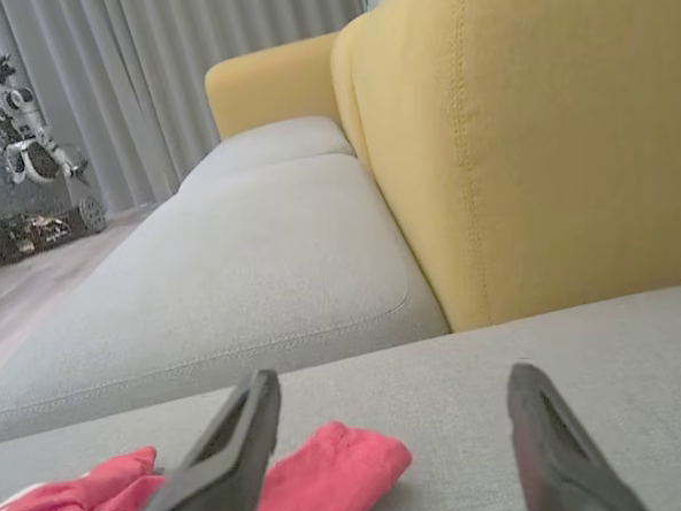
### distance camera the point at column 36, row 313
Looks like 2.17 m.

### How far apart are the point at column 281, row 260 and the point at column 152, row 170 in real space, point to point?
My estimate is 3.28 m.

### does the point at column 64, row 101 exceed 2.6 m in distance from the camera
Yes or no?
Yes.

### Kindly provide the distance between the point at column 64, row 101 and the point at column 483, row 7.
Just about 3.71 m.

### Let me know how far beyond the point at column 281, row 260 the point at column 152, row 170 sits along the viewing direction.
About 3.04 m.

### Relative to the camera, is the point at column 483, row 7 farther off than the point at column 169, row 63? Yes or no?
No.

